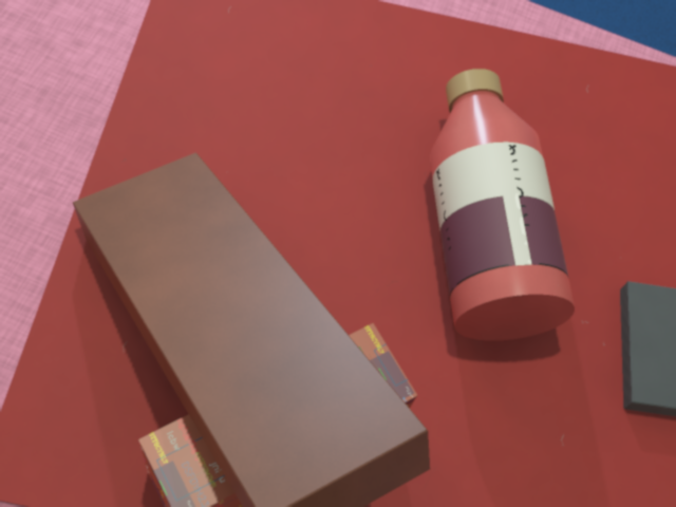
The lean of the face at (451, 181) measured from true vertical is 30°.
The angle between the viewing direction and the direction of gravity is 28°.
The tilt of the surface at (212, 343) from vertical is 66°.
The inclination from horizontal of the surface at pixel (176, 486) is 0°.
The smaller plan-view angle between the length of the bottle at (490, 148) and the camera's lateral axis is 85°.
